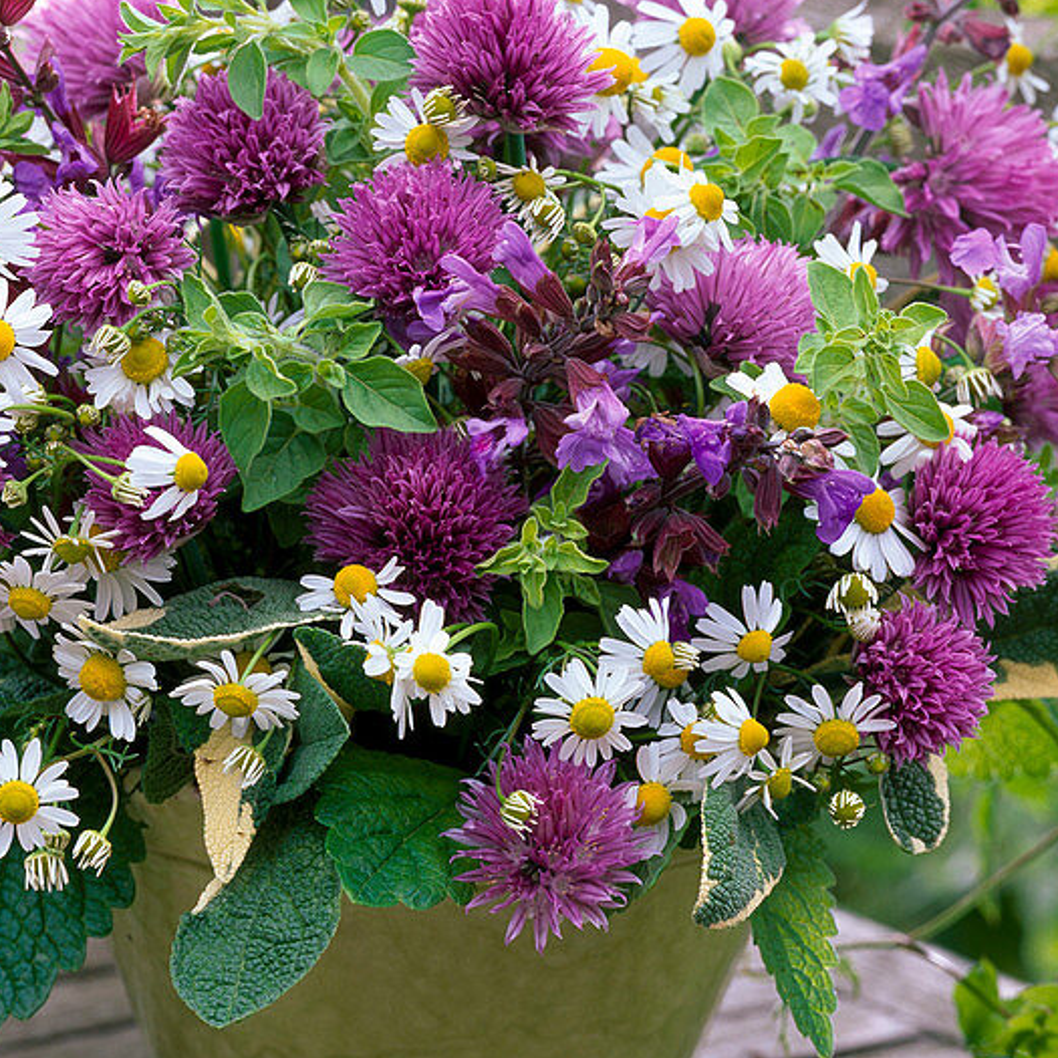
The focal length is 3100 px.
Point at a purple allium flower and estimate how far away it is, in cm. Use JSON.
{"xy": [416, 514], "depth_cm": 57.7}
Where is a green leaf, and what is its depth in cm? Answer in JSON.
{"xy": [258, 926], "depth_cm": 58.7}
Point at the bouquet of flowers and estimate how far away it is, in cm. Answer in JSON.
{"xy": [412, 444], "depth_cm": 58.6}
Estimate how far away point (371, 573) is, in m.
0.576
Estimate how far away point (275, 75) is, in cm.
60.2
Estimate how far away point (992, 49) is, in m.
0.674
